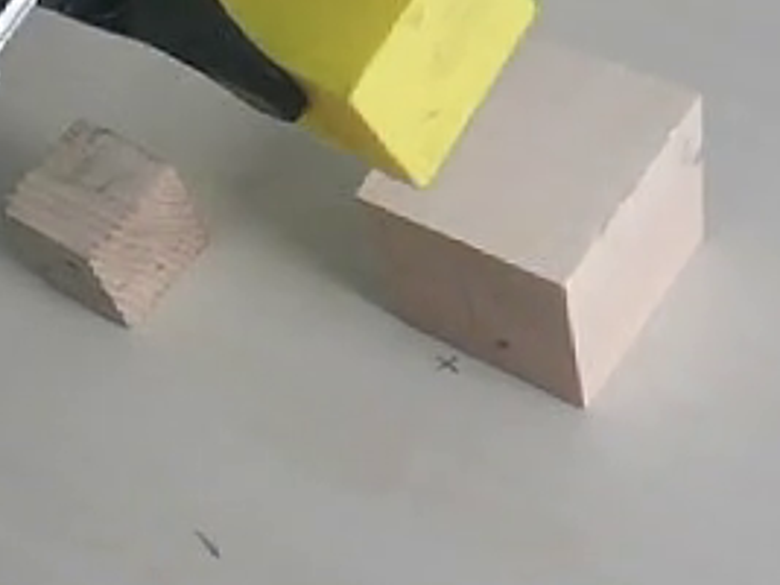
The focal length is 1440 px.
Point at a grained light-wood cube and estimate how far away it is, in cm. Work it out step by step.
Pixel: (103, 220)
Endpoints: (39, 165), (175, 281)
Apparent span = sqrt((175 - 39)**2 + (281 - 165)**2) = 179 px
True span ~ 6.7 cm
Depth = focal length * true span / apparent span = 1440 * 6.7 / 179 = 53.9 cm
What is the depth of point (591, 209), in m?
0.44
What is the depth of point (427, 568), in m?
0.48
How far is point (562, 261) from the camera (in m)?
0.43
